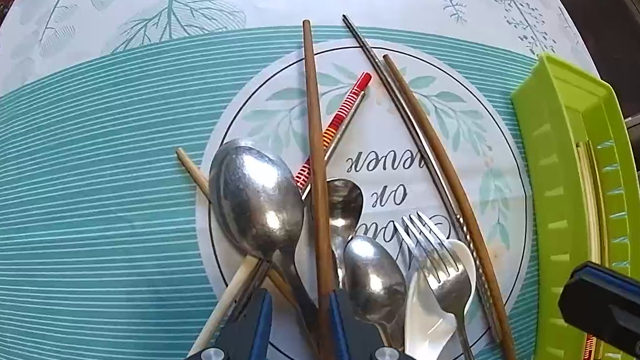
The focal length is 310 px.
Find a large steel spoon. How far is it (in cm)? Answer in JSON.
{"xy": [255, 199], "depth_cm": 13.1}
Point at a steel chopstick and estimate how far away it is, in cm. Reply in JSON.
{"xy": [414, 131], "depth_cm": 15.9}
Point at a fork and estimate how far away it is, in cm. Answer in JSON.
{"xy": [441, 260], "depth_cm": 14.0}
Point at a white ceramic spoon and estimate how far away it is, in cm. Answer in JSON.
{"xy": [429, 325], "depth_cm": 13.9}
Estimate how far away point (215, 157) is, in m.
0.15
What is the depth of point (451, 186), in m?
0.16
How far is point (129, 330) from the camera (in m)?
0.14
